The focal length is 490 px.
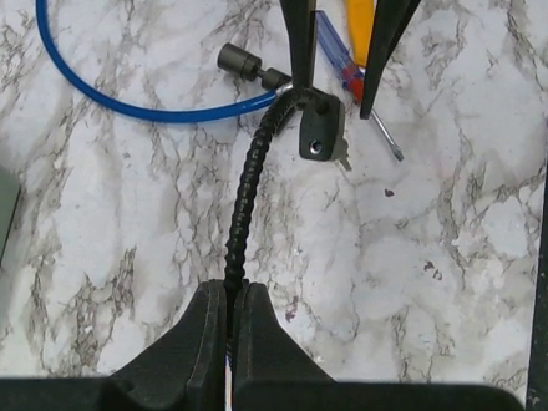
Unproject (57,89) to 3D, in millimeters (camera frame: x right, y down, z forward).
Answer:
(-251, -135, 565)

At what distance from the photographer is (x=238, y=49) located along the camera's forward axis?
517mm

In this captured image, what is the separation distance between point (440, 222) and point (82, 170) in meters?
0.37

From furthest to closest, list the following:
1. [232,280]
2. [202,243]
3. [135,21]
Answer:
[135,21] > [202,243] > [232,280]

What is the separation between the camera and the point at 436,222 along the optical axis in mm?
465

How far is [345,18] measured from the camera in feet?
1.81

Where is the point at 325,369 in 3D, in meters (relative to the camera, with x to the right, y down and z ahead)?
(0.046, 0.146, 0.430)

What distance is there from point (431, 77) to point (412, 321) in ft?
0.83

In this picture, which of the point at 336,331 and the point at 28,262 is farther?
the point at 28,262

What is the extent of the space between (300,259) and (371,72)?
25.3 cm

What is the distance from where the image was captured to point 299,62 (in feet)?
0.81

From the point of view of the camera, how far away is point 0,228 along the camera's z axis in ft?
1.60

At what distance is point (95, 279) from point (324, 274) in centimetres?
22.8

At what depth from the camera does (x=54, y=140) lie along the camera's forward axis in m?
0.54

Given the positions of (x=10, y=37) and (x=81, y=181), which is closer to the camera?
(x=81, y=181)

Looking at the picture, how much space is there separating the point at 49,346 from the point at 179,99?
29.1 cm

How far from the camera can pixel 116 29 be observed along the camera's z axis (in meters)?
0.58

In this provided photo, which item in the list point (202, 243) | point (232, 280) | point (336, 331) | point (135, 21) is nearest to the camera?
point (232, 280)

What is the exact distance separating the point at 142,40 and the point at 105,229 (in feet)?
0.76

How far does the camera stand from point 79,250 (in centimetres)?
49.4

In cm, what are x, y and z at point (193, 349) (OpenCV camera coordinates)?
(-1.5, 2.7, 9.0)

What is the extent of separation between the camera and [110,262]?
1.594 ft
